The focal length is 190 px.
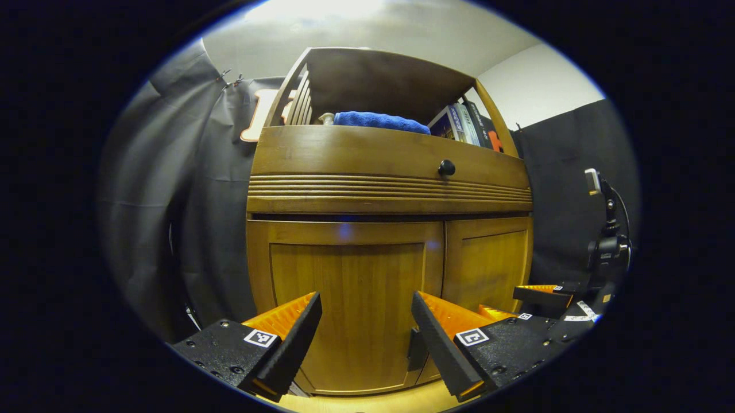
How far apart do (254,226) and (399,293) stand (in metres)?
0.218

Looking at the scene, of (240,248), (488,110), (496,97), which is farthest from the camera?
(496,97)

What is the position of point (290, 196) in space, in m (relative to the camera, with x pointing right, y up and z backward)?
(-0.092, 0.017, -0.204)

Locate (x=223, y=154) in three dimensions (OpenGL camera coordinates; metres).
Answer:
(-0.513, 0.223, -0.478)

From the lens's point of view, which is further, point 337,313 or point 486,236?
point 486,236

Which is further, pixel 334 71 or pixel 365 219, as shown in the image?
pixel 334 71

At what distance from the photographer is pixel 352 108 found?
0.623 m

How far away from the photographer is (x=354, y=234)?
218 millimetres

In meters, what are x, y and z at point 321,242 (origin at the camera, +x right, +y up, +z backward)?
(-0.054, -0.046, -0.209)

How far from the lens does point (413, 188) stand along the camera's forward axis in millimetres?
235

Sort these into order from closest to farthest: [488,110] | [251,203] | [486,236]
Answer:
1. [251,203]
2. [486,236]
3. [488,110]

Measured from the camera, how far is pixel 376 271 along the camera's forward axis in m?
0.226

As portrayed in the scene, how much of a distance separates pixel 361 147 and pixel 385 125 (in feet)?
0.269

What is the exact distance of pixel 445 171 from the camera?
0.235 m

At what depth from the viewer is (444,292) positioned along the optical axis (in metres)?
0.240

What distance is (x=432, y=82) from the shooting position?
45.4 centimetres

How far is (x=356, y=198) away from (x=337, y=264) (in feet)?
0.316

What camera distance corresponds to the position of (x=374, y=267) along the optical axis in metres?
0.226

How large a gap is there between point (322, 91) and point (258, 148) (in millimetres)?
493

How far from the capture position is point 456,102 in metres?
0.529

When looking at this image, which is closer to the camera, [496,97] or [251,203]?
[251,203]

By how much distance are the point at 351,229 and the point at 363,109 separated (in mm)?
629

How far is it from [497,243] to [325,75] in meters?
0.700
